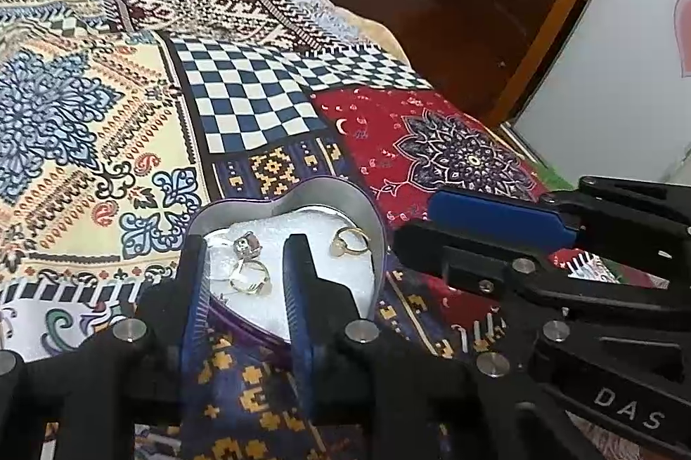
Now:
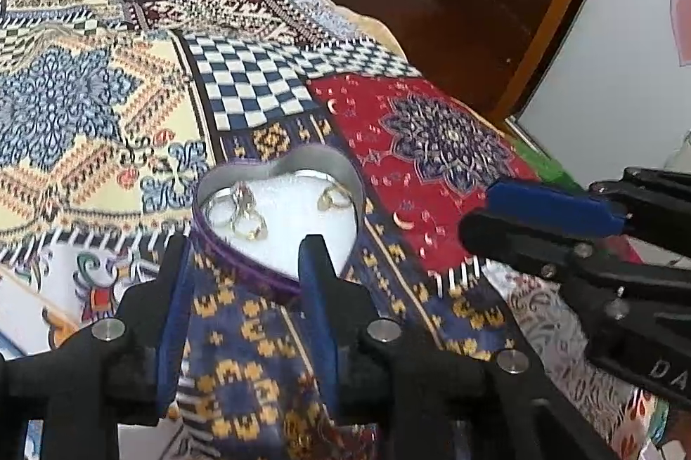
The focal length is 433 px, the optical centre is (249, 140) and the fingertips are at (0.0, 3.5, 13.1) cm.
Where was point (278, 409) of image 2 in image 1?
out of view
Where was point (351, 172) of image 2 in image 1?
[368, 209]
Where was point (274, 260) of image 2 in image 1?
[278, 321]
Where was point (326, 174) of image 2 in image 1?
[337, 211]
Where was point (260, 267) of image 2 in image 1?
[260, 332]
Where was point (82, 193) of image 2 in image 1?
[51, 233]
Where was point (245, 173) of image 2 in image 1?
[245, 211]
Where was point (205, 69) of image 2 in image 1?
[196, 79]
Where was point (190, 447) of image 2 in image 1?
out of view
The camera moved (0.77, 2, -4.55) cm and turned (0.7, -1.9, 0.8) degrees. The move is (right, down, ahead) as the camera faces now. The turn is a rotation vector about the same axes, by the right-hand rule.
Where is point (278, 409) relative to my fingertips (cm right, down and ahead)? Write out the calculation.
Match in image 1: out of view, so can't triangulate
Estimated depth ≈ 18.4 cm
Right of the camera ≈ 1.5 cm
Down from the camera ≈ 13.4 cm
Offset = (right, down, depth) - fingertips = (1.5, 13.4, 18.4) - (0.0, 3.5, 13.1) = (1.5, 9.9, 5.3) cm
Would closing now pinch that exact spot? no
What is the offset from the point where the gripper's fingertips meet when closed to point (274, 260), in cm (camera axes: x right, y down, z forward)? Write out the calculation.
Match in image 1: (278, 321)
Lens distortion: too large to triangulate
Estimated depth ≈ 22.6 cm
Right of the camera ≈ 1.4 cm
Down from the camera ≈ 6.5 cm
Offset = (right, down, depth) - fingertips = (1.4, 6.5, 22.6) - (0.0, 3.5, 13.1) = (1.4, 3.0, 9.5) cm
Would closing now pinch that exact spot? no
